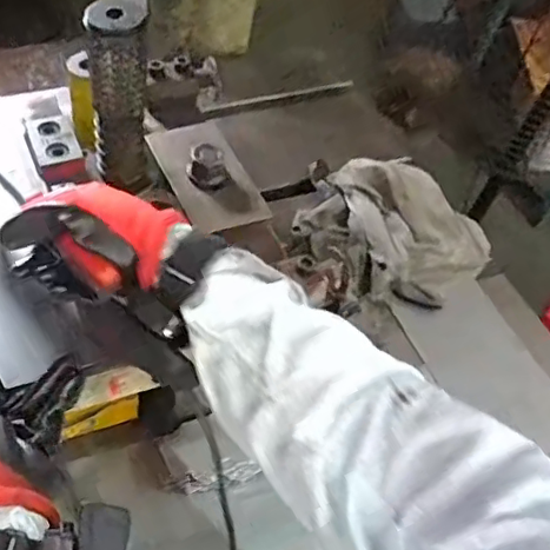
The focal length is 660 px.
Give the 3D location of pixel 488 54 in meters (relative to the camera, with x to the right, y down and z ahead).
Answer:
(0.767, -0.785, 2.725)

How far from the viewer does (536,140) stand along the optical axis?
2.543 meters

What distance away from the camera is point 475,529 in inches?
10.79

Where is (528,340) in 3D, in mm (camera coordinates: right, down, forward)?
(295, 86, 821)

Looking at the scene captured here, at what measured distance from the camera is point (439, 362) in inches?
30.64

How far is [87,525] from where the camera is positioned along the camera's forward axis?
0.334 meters

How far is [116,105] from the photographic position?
551 millimetres

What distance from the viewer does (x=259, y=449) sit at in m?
0.355

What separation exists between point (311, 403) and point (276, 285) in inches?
3.14

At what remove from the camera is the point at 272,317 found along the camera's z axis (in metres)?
0.360

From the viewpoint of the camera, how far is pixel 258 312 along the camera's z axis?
363 mm

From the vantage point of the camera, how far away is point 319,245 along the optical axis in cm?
84.1

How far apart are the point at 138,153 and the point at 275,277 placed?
261 millimetres

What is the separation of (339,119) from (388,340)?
1.345ft

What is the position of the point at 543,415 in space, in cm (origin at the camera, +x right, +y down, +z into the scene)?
(29.2, 16.1, 75.3)
